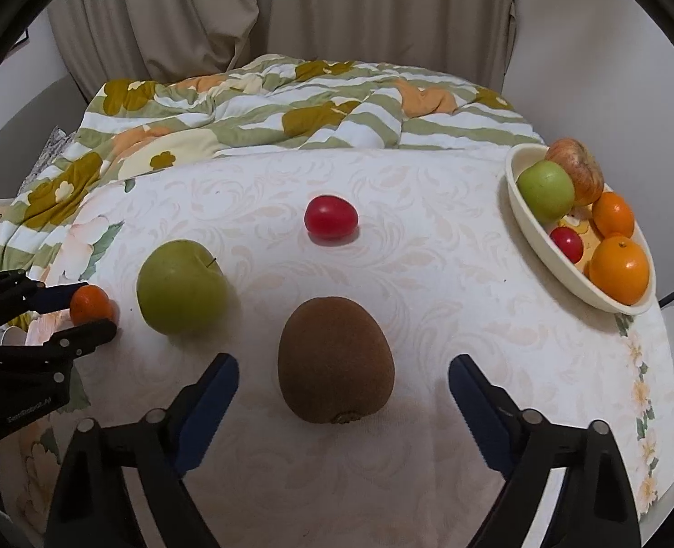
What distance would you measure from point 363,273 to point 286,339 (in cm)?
7.3

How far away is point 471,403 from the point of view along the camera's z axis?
0.272ft

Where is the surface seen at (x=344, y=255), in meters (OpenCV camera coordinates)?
(0.005, -0.012, 0.183)

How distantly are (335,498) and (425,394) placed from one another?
74 mm

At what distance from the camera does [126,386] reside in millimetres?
132

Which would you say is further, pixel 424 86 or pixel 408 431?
pixel 424 86

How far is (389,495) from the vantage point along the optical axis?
4.16 inches

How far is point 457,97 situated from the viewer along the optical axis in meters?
0.70

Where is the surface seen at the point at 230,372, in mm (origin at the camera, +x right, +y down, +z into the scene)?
(-42, 39, 99)

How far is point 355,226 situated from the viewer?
0.18 metres

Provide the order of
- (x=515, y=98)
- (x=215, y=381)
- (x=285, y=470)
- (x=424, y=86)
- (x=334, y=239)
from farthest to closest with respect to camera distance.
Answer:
(x=515, y=98) → (x=424, y=86) → (x=334, y=239) → (x=285, y=470) → (x=215, y=381)

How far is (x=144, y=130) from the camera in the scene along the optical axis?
1.953 ft

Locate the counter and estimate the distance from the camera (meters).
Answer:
[431,289], 0.168 meters

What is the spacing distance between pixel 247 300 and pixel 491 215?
20.0 cm

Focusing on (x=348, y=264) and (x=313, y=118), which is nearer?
(x=348, y=264)

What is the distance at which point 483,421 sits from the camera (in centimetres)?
7.1

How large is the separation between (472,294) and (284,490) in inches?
6.32

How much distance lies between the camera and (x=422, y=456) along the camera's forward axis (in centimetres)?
11.6
